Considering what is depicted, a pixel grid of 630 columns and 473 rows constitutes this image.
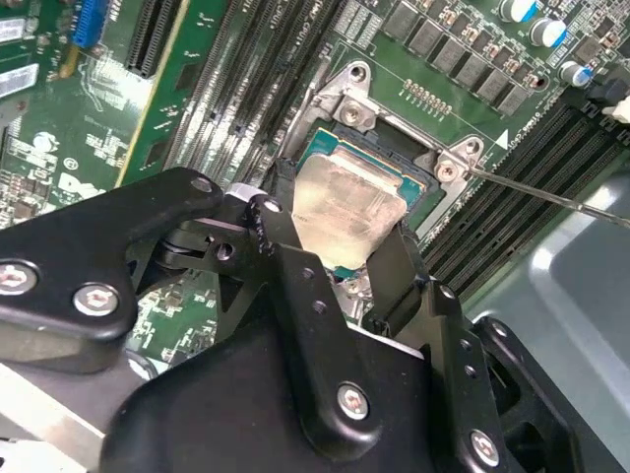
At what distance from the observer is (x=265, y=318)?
0.263 ft

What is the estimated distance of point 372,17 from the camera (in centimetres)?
13.1

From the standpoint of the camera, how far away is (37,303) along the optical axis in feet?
0.180

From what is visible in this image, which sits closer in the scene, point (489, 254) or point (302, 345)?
point (302, 345)

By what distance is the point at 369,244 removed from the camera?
153 millimetres

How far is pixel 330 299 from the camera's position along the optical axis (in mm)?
83

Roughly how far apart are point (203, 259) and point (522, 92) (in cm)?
12.6

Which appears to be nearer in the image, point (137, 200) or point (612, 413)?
point (137, 200)

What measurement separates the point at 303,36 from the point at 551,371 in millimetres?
161

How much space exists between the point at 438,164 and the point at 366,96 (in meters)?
0.040

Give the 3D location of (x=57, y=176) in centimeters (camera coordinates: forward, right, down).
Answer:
(16.1, -10.6, -2.4)

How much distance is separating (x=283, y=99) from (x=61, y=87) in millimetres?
81

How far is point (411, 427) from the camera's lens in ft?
0.235

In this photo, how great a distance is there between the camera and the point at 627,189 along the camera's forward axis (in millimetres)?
164

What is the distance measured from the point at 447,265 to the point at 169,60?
0.147 metres

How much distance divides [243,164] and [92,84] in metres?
0.061

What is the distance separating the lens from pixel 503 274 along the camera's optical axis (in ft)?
0.637

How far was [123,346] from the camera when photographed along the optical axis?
0.063 m

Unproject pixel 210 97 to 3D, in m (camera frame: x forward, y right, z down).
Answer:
(0.143, -0.038, -0.050)

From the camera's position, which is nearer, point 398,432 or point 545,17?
point 398,432

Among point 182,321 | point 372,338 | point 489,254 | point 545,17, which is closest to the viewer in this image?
point 372,338

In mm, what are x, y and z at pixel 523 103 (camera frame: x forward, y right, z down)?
(149, 81, -50)

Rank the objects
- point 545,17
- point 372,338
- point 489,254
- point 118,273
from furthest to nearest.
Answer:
1. point 489,254
2. point 545,17
3. point 372,338
4. point 118,273
